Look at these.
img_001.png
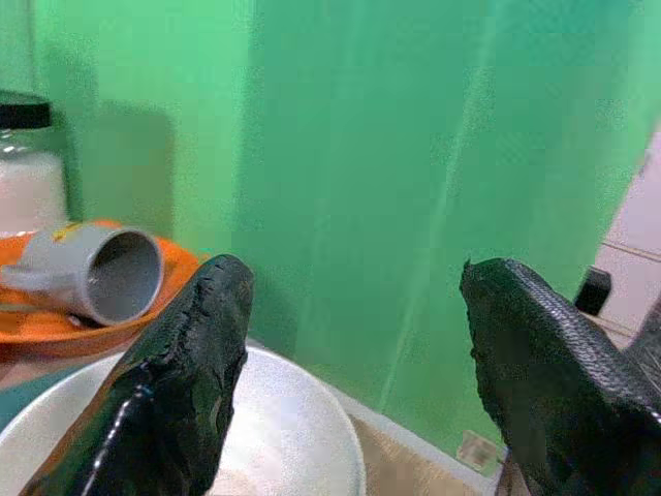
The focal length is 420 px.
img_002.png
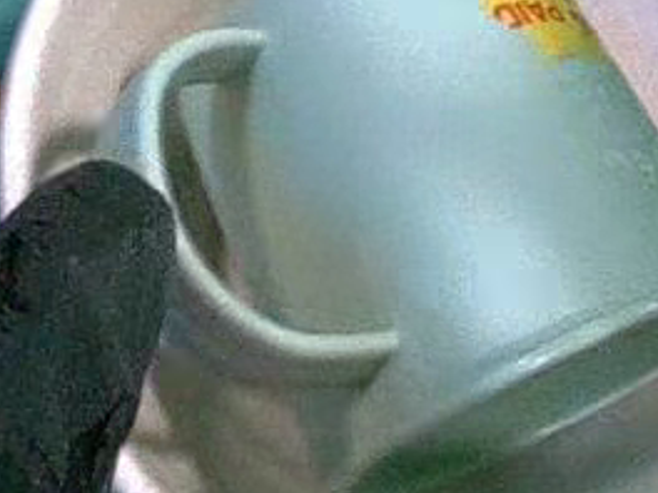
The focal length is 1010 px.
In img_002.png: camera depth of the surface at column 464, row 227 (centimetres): 13
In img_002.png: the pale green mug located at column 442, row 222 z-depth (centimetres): 13
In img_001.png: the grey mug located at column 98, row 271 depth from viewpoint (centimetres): 32
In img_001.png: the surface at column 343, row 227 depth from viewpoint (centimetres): 29
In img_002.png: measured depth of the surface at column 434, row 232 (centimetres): 13
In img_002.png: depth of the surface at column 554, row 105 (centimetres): 14
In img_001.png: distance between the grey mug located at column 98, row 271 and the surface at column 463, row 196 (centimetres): 27
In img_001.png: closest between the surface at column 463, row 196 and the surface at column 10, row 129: surface at column 463, row 196
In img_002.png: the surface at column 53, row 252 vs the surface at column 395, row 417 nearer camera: surface at column 53, row 252
